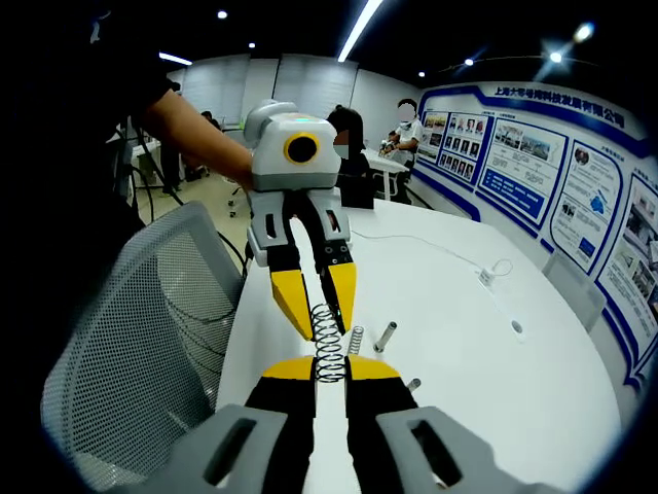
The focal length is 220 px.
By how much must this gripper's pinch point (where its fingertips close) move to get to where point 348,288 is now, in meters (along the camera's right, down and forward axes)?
(0.006, -0.039, 0.023)

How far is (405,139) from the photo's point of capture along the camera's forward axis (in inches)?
95.08

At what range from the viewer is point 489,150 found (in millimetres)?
2048

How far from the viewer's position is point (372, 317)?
1.126ft

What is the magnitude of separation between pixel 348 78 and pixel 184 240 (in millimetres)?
4954

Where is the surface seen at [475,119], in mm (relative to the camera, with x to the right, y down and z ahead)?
(2091, -1985, 2201)

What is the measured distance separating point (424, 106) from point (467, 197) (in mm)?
2597

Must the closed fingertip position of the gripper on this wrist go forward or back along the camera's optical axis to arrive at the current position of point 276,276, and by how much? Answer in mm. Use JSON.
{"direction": "forward", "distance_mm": 20}

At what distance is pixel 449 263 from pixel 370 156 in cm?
209.9

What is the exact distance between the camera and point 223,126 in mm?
3705

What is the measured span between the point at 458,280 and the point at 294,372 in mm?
517

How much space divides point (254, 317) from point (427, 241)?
548 millimetres

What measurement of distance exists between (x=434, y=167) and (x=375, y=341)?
4002 mm

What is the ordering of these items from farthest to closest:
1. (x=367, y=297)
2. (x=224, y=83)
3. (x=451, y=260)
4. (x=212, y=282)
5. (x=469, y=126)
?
1. (x=224, y=83)
2. (x=469, y=126)
3. (x=451, y=260)
4. (x=367, y=297)
5. (x=212, y=282)

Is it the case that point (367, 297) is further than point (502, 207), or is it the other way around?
point (502, 207)

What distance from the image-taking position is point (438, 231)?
72.9 cm

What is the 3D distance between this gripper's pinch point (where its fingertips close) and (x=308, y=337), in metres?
0.023

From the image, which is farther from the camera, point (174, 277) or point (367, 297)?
point (367, 297)

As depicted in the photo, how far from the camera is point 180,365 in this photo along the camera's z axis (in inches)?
8.17

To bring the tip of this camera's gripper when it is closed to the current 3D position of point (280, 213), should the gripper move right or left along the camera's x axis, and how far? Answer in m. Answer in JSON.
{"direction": "left", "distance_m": 0.047}

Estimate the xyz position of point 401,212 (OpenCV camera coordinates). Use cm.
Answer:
(26.8, -16.7, 80.8)

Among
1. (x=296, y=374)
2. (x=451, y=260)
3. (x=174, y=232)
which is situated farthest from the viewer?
(x=451, y=260)

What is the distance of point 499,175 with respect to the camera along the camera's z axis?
1.955 meters

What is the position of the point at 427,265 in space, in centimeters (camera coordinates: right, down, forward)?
(23.9, 2.5, 51.4)

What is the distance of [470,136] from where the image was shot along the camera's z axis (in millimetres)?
2391

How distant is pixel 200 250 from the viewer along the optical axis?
0.288m

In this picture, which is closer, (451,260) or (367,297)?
(367,297)
